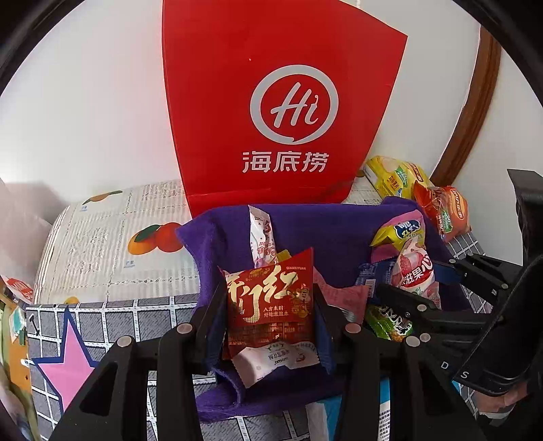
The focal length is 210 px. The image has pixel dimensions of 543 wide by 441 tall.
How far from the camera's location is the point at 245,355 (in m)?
0.156

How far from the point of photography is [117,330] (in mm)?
160

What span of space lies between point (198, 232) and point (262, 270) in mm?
133

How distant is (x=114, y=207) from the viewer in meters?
0.266

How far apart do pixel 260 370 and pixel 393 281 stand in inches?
5.35

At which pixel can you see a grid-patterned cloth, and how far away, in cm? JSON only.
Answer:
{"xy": [102, 325], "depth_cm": 15.7}

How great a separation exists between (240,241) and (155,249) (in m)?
0.110

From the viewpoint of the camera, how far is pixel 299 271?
0.099 m

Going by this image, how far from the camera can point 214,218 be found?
0.222m

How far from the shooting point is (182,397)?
42 millimetres

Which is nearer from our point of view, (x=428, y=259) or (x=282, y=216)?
(x=428, y=259)

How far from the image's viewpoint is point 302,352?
16.4 centimetres

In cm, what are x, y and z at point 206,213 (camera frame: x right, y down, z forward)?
(-6.8, -2.5, 22.4)

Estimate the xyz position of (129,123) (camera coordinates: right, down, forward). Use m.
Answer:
(-0.198, -0.161, 0.217)

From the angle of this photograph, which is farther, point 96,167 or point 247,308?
point 96,167

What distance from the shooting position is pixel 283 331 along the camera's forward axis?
0.287ft

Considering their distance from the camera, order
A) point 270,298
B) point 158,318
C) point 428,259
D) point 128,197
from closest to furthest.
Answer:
point 270,298 < point 428,259 < point 158,318 < point 128,197

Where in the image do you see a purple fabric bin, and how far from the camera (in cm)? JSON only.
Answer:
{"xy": [322, 230], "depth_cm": 26.0}

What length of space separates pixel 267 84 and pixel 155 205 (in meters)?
0.234
